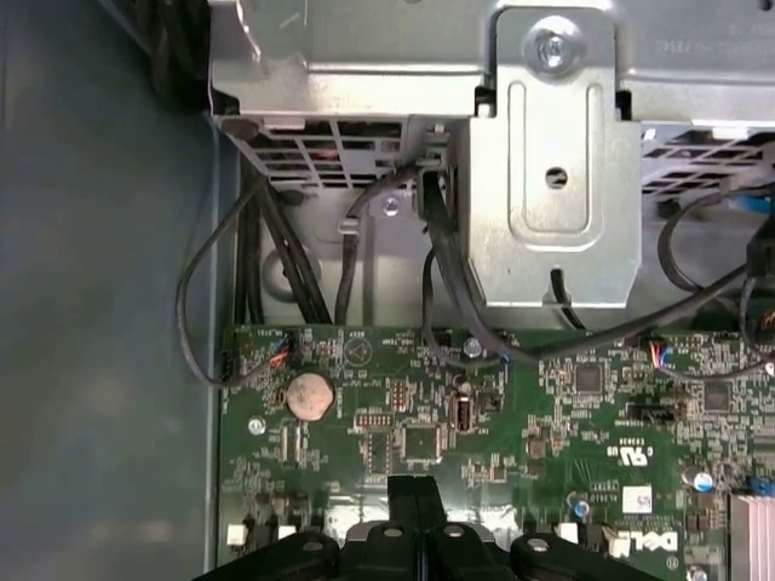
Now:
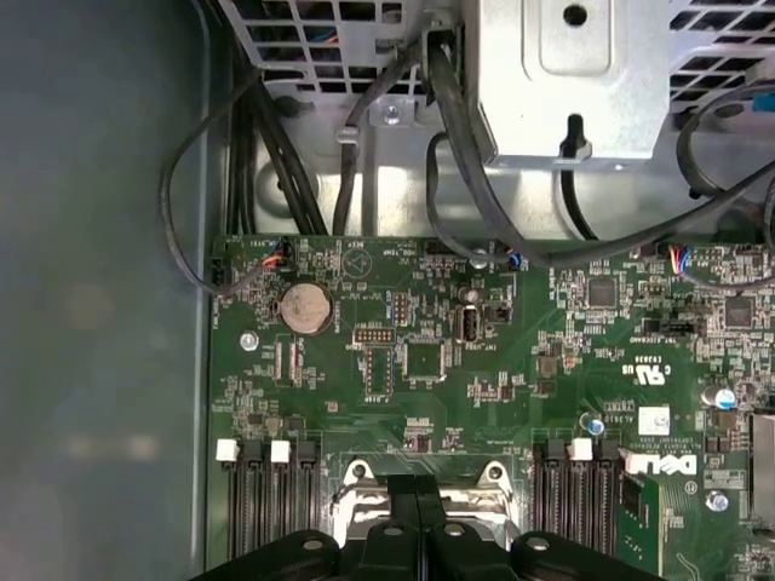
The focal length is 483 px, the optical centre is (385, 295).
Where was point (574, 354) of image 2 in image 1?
[562, 437]
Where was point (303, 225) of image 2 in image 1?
[306, 310]
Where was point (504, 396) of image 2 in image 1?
[496, 476]
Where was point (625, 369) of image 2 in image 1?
[610, 451]
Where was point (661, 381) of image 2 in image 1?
[644, 462]
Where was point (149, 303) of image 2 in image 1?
[166, 411]
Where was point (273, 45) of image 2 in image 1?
[279, 162]
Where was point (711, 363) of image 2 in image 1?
[691, 445]
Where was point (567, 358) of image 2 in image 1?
[555, 441]
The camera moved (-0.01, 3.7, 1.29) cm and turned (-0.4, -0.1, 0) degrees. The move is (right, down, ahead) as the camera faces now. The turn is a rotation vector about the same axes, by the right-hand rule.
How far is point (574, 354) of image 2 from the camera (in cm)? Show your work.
Match in image 1: (562, 437)
Lens distortion: small
Without the rotation = (562, 437) rotated by (0.4, 0.1, 0) degrees = (563, 433)
Shift in y = 433 − 354 = 79 px
Pixels from centre = 433 − 295 = 138 px
Depth = (focal length × move down − pixels from centre × move ahead) / shift = (483 × 3.7 − 138 × 1.29) / 79 = (1787.1 − 178.02) / 79 = 1609.08 / 79 = 20.4 cm
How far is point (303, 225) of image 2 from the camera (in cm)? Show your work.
Match in image 1: (306, 310)
Lens distortion: small
Without the rotation = (306, 310) rotated by (0.4, 0.1, 0) degrees = (307, 307)
Shift in y = 307 − 225 = 82 px
Pixels from centre = 307 − 295 = 12 px
Depth = (focal length × move down − pixels from centre × move ahead) / shift = (483 × 3.7 − 12 × 1.29) / 82 = (1787.1 − 15.48) / 82 = 1771.62 / 82 = 21.6 cm
